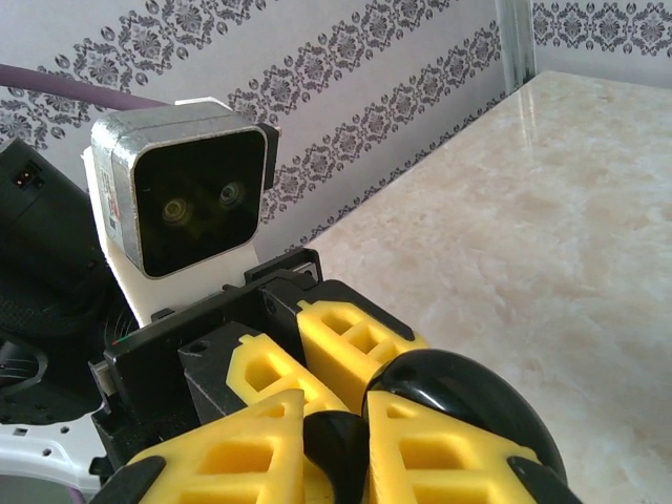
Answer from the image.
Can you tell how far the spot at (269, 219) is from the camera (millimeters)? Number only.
687
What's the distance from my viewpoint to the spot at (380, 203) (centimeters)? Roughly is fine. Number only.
66
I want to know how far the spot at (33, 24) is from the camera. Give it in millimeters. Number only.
440
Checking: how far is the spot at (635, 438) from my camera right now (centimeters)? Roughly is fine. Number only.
33
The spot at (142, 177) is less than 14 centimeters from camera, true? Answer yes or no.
Yes
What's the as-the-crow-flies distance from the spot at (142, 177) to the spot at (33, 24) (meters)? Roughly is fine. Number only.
0.49
